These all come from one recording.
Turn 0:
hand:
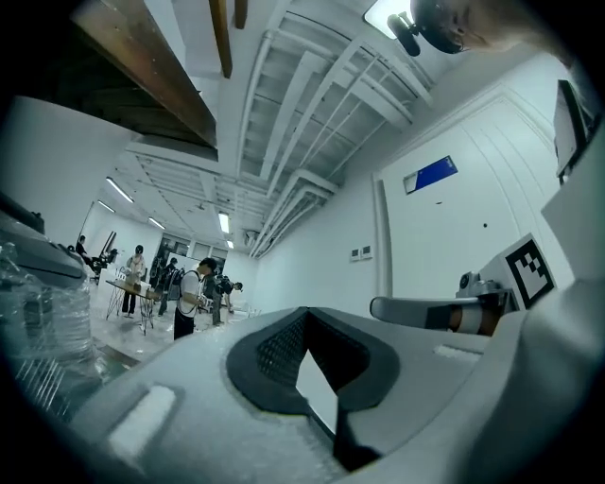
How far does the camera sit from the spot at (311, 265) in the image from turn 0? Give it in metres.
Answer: 1.51 metres
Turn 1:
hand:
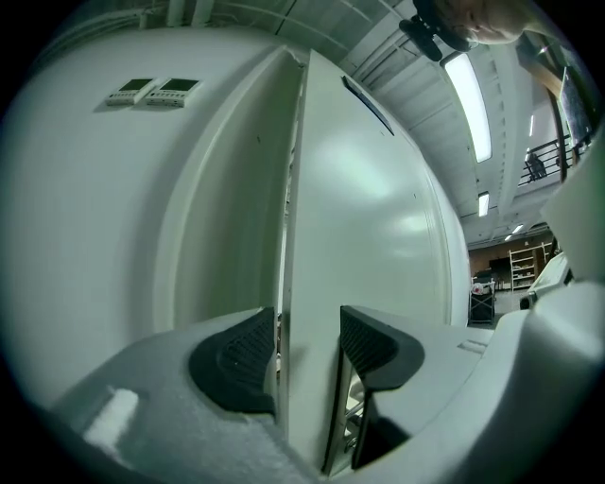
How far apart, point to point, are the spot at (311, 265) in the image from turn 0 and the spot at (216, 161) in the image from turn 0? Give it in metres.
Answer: 1.53 metres
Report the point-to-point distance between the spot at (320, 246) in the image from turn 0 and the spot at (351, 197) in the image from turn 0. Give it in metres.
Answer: 0.57 metres
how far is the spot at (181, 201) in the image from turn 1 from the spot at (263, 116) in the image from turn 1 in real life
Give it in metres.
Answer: 0.19 metres
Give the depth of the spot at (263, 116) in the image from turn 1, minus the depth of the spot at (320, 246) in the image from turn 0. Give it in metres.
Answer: -1.26 metres
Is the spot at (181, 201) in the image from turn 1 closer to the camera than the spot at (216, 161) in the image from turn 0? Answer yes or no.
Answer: Yes
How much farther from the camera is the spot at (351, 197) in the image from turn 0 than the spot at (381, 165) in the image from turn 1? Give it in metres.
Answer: 0.96 metres
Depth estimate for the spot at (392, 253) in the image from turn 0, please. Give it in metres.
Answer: 0.64 metres
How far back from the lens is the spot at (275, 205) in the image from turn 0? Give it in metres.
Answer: 1.80 metres
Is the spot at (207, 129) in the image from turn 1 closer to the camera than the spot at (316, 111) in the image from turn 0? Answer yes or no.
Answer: Yes
